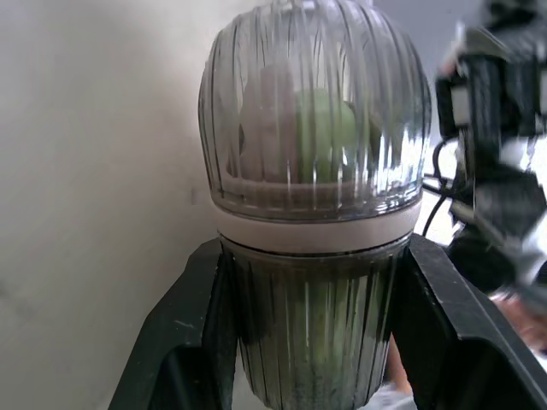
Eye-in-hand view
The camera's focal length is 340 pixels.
Weighing the surface at (249, 170) against the surface at (250, 349) for camera distance, the nearer is the surface at (249, 170).
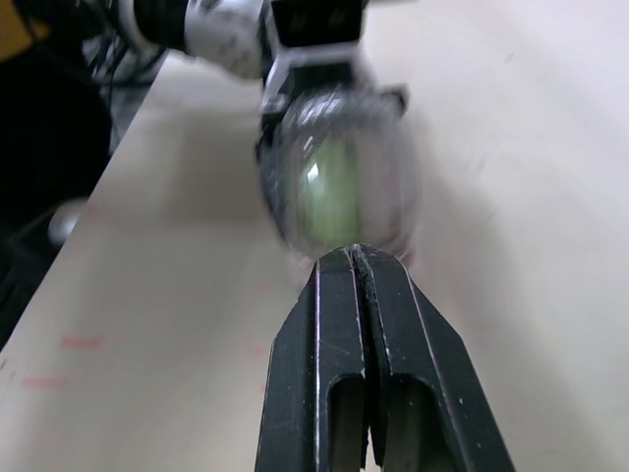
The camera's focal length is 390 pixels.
Weighing the surface at (317, 61) against the soap case near (337, 182) for camera distance, the nearer is the soap case near (337, 182).
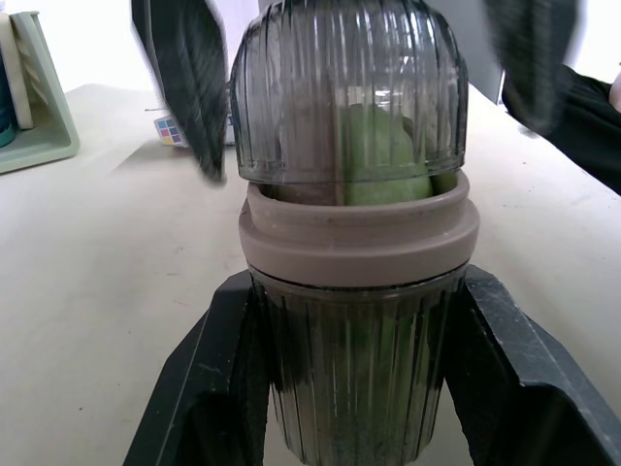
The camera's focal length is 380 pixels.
Weighing the surface at (460, 200) against the surface at (170, 140) for camera distance, the nearer is the surface at (460, 200).
